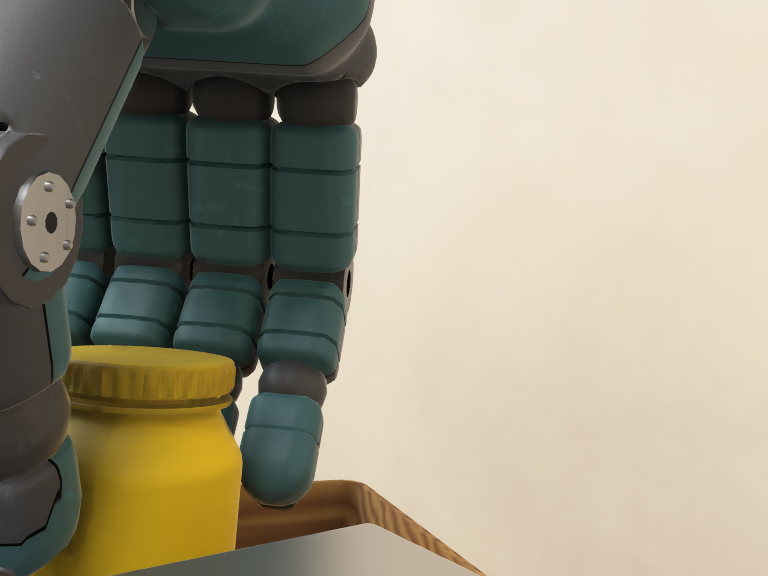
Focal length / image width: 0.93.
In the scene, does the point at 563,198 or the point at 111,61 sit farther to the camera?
the point at 563,198

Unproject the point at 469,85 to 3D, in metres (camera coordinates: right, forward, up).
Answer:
(0.056, 0.474, 0.133)

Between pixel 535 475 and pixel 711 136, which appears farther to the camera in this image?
pixel 535 475

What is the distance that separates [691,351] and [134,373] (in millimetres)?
276

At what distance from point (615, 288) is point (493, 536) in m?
0.17

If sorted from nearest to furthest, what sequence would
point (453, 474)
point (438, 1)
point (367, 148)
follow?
1. point (453, 474)
2. point (438, 1)
3. point (367, 148)

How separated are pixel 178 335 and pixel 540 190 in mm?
259

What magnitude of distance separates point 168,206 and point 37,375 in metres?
0.12

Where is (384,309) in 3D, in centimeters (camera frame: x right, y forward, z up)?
(0.0, 52.8, -1.6)

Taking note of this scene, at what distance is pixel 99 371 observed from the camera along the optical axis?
0.17 meters

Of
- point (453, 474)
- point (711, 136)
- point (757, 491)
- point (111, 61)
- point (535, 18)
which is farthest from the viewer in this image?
point (453, 474)

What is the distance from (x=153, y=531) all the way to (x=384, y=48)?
44.9 cm

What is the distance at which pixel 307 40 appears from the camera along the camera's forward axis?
18.7cm

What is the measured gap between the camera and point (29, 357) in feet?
0.44

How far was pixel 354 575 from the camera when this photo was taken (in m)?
0.10

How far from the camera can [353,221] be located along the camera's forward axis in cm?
24.4

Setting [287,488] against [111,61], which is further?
[287,488]

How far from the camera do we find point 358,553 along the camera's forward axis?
0.11m

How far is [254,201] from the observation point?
23.8 cm

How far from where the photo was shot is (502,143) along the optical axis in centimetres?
44.9

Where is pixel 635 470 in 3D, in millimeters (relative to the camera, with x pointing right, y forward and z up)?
(129, 369, -94)

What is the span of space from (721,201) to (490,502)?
0.22 m

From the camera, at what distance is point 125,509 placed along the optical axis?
0.540 ft
